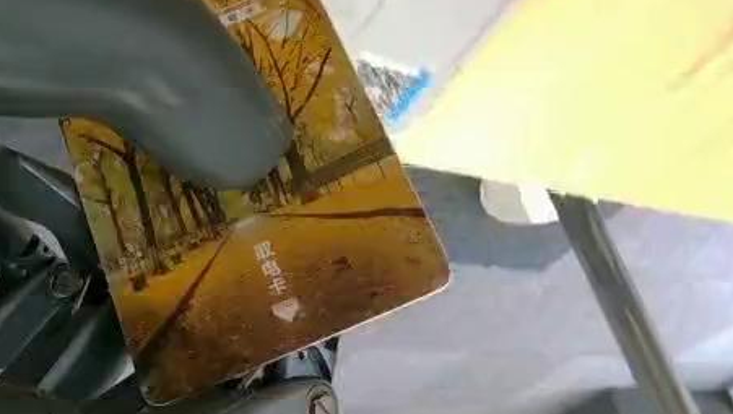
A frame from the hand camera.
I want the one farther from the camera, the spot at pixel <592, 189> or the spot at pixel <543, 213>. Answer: The spot at pixel <543, 213>.
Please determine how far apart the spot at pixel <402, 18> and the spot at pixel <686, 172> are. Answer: 0.7 feet.
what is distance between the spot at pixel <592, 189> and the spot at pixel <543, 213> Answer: 4.7 feet.
